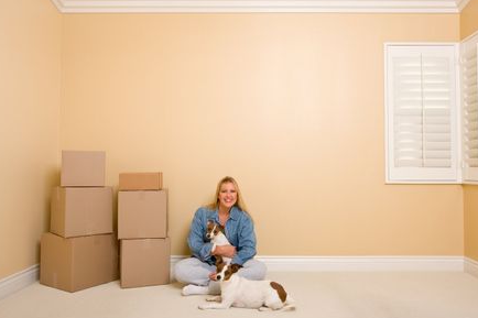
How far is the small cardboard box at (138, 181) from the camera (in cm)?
334.2
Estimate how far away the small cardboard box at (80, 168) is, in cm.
328.5
